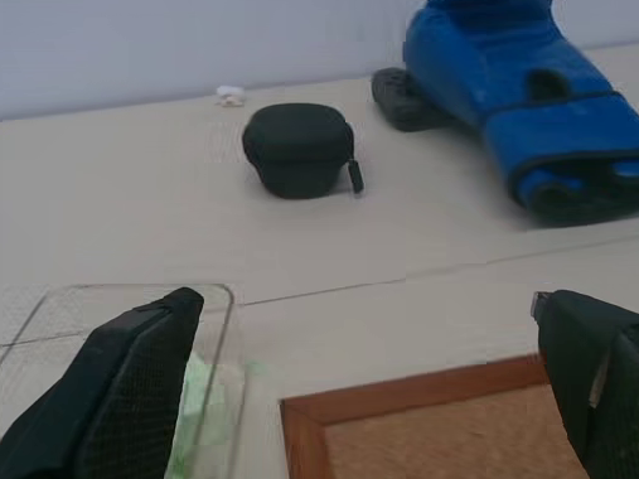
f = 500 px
The actual distance between the point at x=571, y=344 and the point at x=296, y=385 is close to 20 cm.
The distance from the point at x=334, y=315 to the point at x=126, y=420 is 25 cm.
The point at x=535, y=473 lies at a distance from the point at x=348, y=305 of about 15 cm.
The camera sees the point at x=334, y=315 at a depth of 31 cm.
The camera depth at the point at x=296, y=385 is 26 cm.
The camera's distance to the point at x=348, y=305 comes out to 32 cm.
